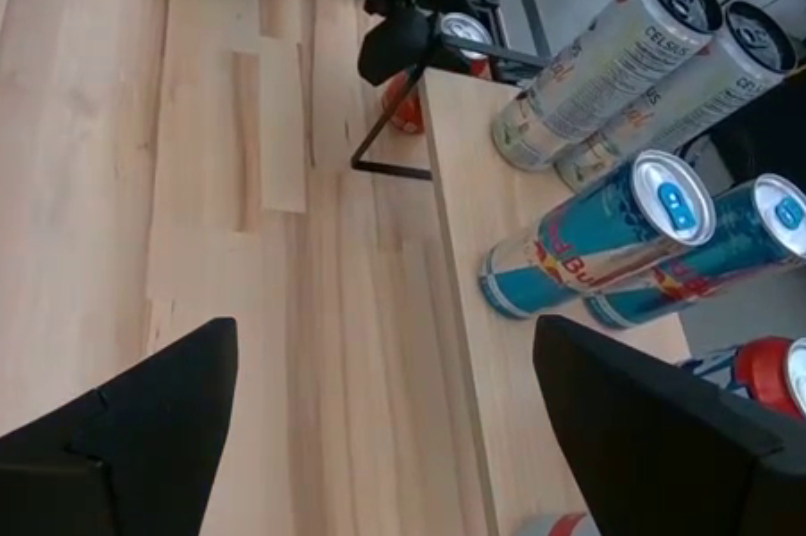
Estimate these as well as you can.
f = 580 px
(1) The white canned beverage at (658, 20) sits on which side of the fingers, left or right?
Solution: Right, judging by the image.
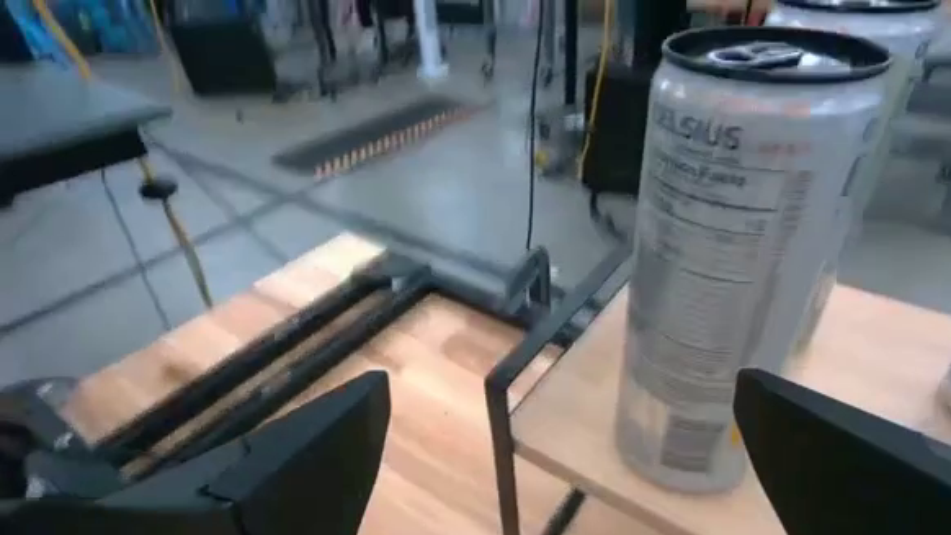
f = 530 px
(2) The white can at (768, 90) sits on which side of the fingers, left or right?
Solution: Right, judging by the image.
